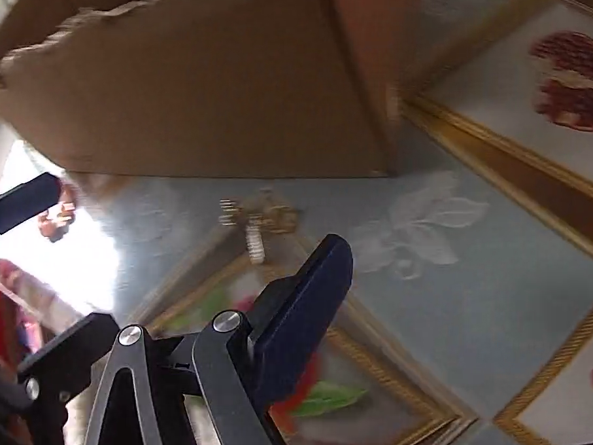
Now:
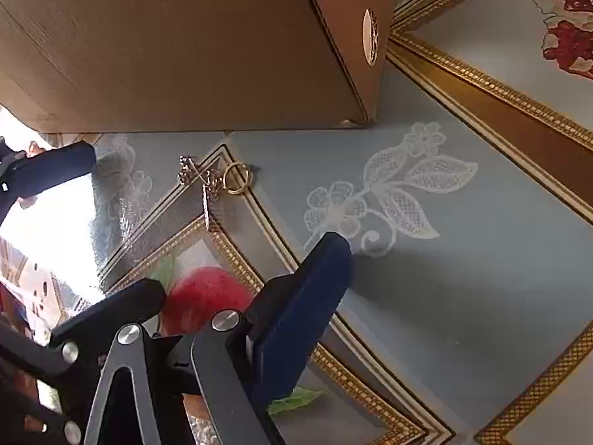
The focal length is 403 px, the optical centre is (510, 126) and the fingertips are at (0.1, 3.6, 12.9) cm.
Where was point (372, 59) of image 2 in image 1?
[394, 119]
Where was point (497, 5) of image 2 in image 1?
[494, 66]
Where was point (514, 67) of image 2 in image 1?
[511, 120]
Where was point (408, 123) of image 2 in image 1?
[426, 171]
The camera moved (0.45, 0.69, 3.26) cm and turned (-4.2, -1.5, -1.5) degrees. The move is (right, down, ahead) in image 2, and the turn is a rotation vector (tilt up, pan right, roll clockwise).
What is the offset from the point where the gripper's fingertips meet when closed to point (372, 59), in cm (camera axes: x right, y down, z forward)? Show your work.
Same point in image 1: (394, 119)
Lens distortion: too large to triangulate
Depth by eye ≈ 13.4 cm
Right of the camera ≈ -4.8 cm
Down from the camera ≈ -2.3 cm
From the fingertips = (right, down, depth) − fingertips = (-4.8, -2.3, 13.4) − (0.1, 3.6, 12.9) = (-4.9, -5.9, 0.5) cm
Between the fingers? no
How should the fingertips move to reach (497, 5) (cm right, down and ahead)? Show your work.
Same point in image 1: (494, 66)
Lens distortion: too large to triangulate
Depth by eye ≈ 16.4 cm
Right of the camera ≈ -0.6 cm
Down from the camera ≈ -5.1 cm
From the fingertips = (right, down, depth) − fingertips = (-0.6, -5.1, 16.4) − (0.1, 3.6, 12.9) = (-0.7, -8.7, 3.5) cm
Between the fingers? no
